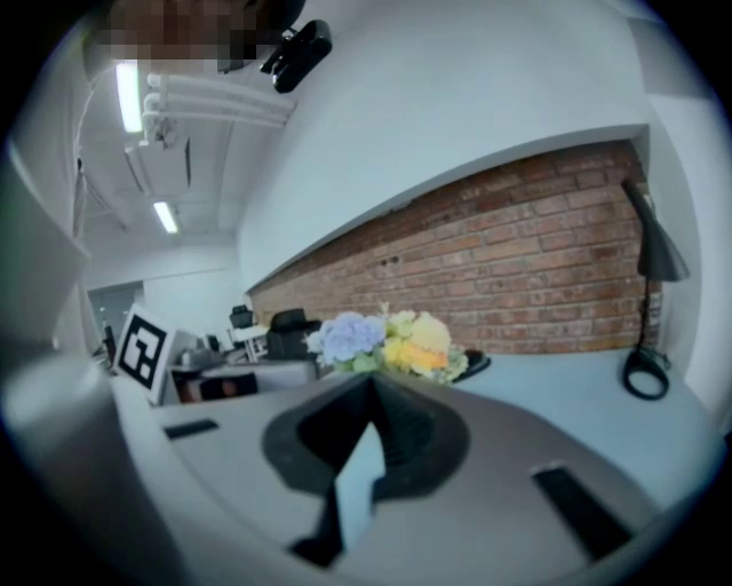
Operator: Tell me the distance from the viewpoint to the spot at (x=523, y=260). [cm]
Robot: about 46.1 centimeters
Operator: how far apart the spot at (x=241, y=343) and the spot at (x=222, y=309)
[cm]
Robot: about 141.3 centimeters
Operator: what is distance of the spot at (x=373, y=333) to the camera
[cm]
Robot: about 26.1 centimeters
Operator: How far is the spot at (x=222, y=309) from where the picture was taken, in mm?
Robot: about 3419 millimeters
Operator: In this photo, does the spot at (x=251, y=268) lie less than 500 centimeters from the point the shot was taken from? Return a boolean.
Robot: true
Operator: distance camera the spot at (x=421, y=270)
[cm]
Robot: about 73.6 centimeters
